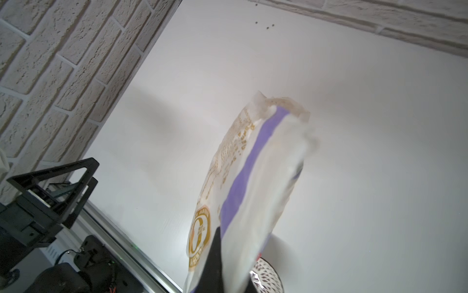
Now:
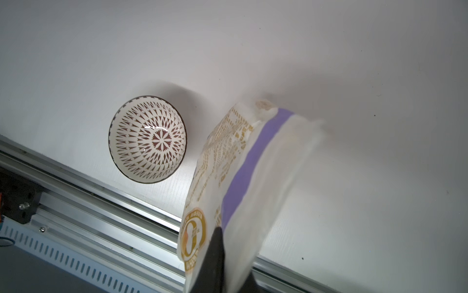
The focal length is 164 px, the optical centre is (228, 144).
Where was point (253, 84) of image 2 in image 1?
[342, 247]
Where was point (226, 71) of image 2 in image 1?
[316, 229]
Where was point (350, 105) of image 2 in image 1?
out of view
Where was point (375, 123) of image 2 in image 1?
out of view
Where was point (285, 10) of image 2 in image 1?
[371, 187]
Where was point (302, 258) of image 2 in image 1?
out of view
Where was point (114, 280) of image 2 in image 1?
out of view
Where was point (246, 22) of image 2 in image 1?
[334, 190]
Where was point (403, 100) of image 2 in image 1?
out of view
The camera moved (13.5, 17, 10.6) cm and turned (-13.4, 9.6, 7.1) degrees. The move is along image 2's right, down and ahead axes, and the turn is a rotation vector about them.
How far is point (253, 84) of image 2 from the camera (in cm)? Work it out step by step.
Match in image 1: (342, 247)
Lens distortion: small, but non-square pixels can throw off triangulation
Estimated depth ≈ 27.4 cm
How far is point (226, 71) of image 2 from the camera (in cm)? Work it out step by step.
Match in image 1: (316, 229)
Lens distortion: small, but non-square pixels can throw off triangulation
Estimated depth ≈ 27.6 cm
